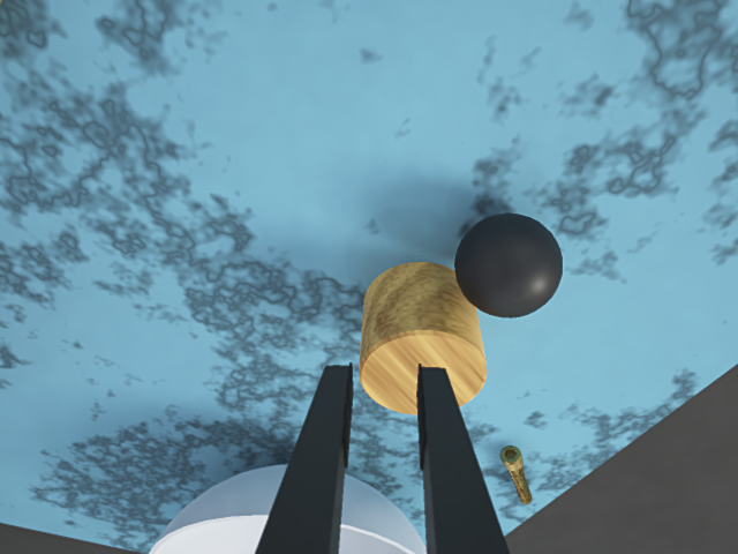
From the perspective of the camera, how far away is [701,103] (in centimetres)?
17.4

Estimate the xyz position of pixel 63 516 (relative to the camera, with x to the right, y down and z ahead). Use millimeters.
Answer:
(-230, 180, 386)

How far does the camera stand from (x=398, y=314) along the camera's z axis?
197 millimetres

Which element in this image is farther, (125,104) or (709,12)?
(125,104)

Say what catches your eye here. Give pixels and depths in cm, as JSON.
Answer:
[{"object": "cylinder", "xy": [416, 332], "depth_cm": 18.7}, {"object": "bowl", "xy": [257, 502], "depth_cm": 26.2}, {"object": "ball", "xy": [509, 266], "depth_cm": 17.6}, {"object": "bolt", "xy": [514, 465], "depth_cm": 29.4}]

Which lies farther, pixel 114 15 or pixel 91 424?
pixel 91 424

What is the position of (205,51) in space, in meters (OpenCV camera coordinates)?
(-0.054, -0.075, 0.170)

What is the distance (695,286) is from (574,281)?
0.172 ft

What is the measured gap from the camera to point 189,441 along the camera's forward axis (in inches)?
12.41

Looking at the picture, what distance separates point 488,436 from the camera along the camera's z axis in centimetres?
29.8

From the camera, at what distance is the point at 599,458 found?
1.008 feet

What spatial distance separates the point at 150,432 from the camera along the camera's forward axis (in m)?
0.311

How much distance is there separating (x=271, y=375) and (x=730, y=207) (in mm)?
221

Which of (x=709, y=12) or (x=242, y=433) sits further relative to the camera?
(x=242, y=433)

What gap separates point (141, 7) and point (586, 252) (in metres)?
0.187

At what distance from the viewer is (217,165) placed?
0.196m

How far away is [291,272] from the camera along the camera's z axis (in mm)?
228

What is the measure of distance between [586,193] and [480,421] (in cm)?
14.9
